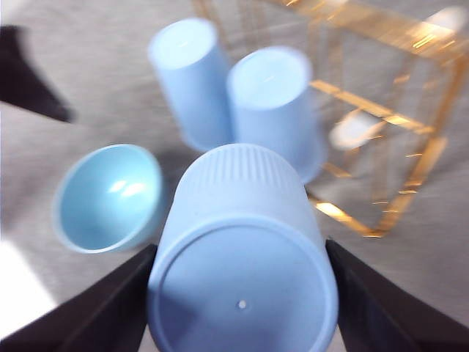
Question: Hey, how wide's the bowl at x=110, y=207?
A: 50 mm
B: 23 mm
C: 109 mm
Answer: C

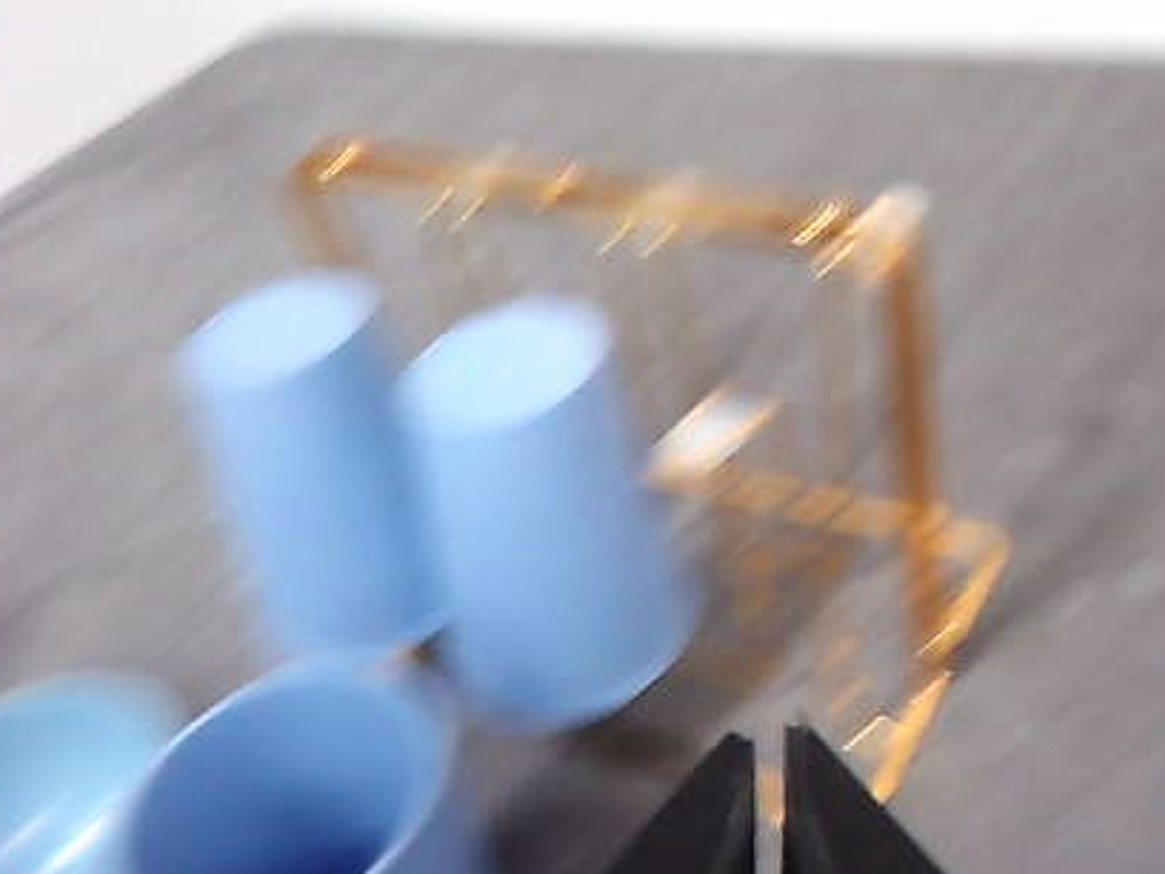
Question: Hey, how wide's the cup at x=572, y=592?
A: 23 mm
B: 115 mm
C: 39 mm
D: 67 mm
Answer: D

